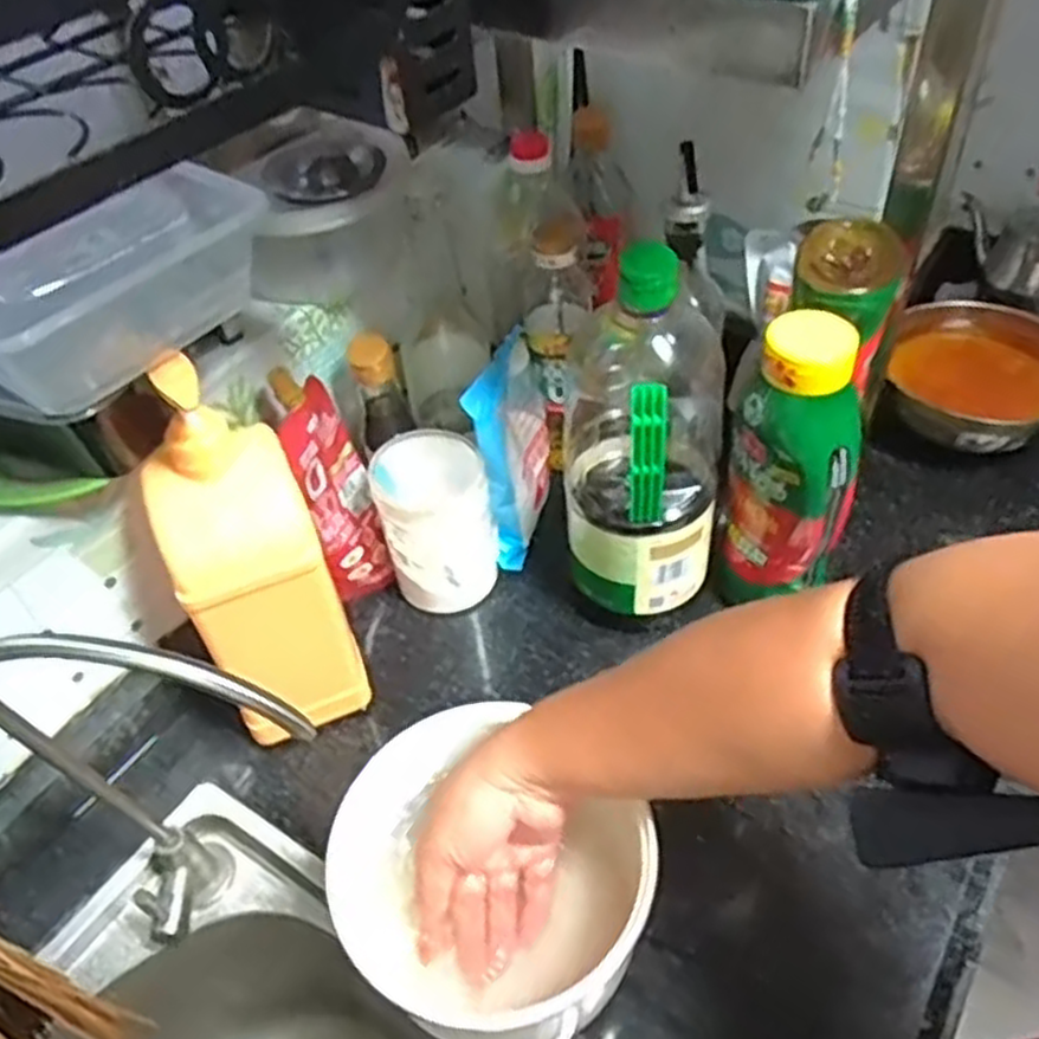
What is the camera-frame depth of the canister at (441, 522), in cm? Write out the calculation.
Opposite edges: (414, 430), (461, 612)
True span across the line of sight ≈ 14.7 cm
Apparent span = √((461 - 414)² + (612 - 430)²) = 188 px
Focal length ≈ 890 px
Depth = focal length × true span / apparent span = 890 × 14.7 / 188 = 69.6 cm
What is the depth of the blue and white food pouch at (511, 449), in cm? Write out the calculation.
Opposite edges: (519, 327), (506, 571)
True span across the line of sight ≈ 20.0 cm
Apparent span = √((519 - 506)² + (571 - 327)²) = 244 px
Depth = focal length × true span / apparent span = 890 × 20.0 / 244 = 73.0 cm
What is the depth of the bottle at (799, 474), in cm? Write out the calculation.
Opposite edges: (810, 308), (780, 594)
True span across the line of sight ≈ 19.3 cm
Apparent span = √((810 - 780)² + (594 - 308)²) = 288 px
Depth = focal length × true span / apparent span = 890 × 19.3 / 288 = 59.6 cm
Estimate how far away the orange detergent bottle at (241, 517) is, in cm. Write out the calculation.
Opposite edges: (176, 352), (319, 727)
True span across the line of sight ≈ 25.6 cm
Apparent span = √((319 - 176)² + (727 - 352)²) = 401 px
Depth = focal length × true span / apparent span = 890 × 25.6 / 401 = 56.8 cm
